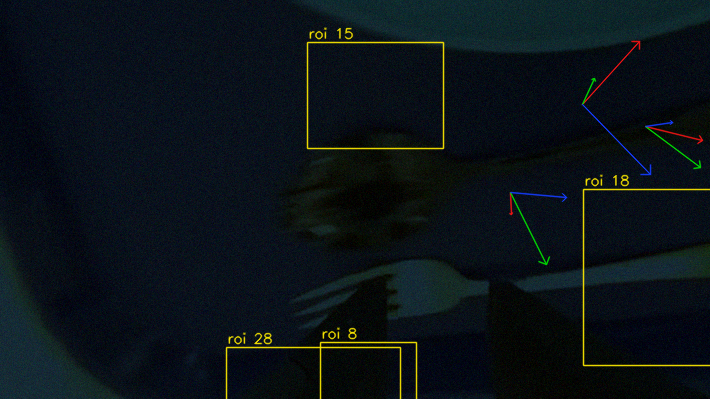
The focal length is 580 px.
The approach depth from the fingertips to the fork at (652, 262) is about 7 cm.
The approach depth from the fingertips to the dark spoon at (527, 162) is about 8 cm.
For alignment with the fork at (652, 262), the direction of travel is right.
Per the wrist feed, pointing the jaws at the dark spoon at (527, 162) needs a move up.
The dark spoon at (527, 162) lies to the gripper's right.
